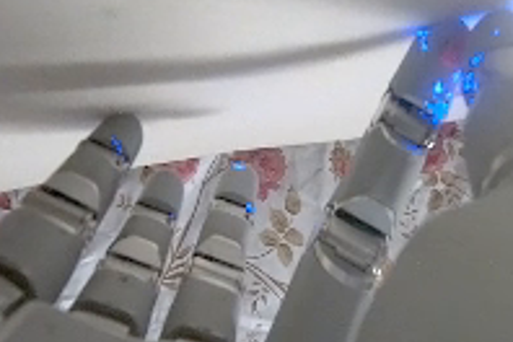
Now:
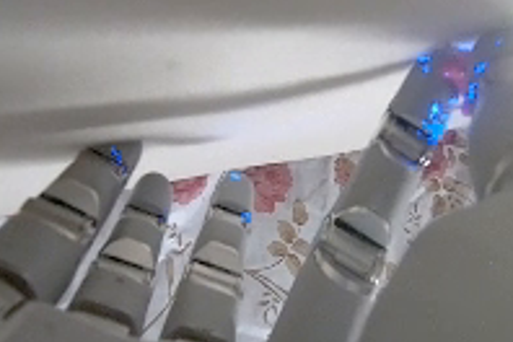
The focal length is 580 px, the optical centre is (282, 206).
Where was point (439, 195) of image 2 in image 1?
[436, 189]
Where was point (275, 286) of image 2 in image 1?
[266, 275]
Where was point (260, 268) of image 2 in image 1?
[251, 257]
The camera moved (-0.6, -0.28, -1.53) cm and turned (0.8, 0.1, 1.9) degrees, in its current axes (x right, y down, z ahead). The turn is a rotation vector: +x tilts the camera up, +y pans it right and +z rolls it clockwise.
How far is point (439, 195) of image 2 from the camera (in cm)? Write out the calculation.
Same point in image 1: (436, 189)
Lens distortion: small
Without the rotation = (436, 189) rotated by (-0.8, -0.1, -1.9) degrees = (434, 192)
Disparity in x = 434 - 439 = -5 px, too small to triangulate
Estimated depth ~ 68.2 cm
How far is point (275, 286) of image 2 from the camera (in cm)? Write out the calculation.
Same point in image 1: (266, 275)
Lens distortion: small, but non-square pixels can throw off triangulation
Estimated depth ~ 58.2 cm
